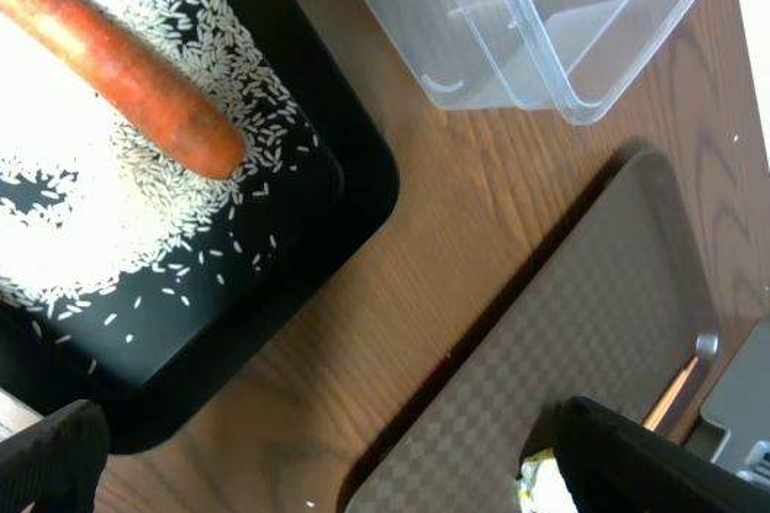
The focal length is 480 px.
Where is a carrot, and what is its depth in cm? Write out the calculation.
Location: (131, 76)
Edge pixels: (99, 92), (141, 44)
Span in the image = √((141 − 99)² + (92 − 44)²) = 64 px
True span ≈ 2.6 cm
Depth = focal length × true span ÷ span in the image = 480 × 2.6 ÷ 64 = 19.5 cm
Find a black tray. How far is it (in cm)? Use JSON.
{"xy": [150, 385], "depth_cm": 23.3}
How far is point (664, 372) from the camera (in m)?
0.49
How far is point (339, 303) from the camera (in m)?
0.28
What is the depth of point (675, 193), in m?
0.42
